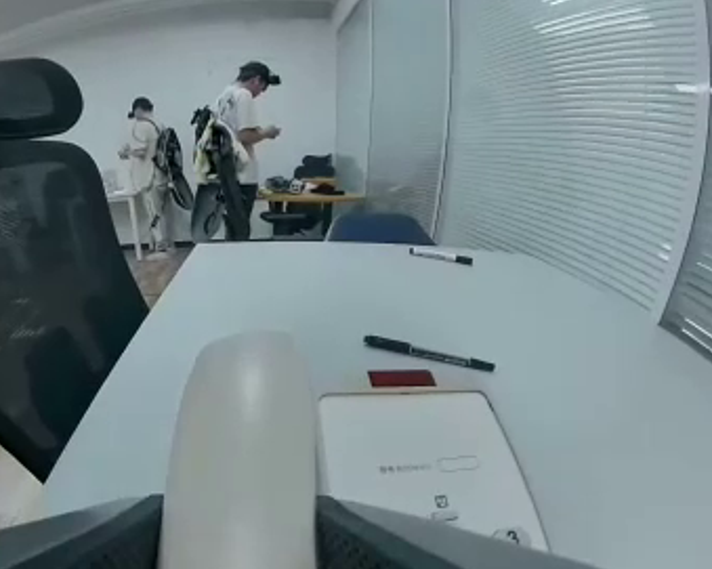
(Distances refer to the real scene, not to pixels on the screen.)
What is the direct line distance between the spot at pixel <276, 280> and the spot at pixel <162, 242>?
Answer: 3.5 m
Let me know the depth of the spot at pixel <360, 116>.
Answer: 2.7 m
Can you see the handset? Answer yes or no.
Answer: yes
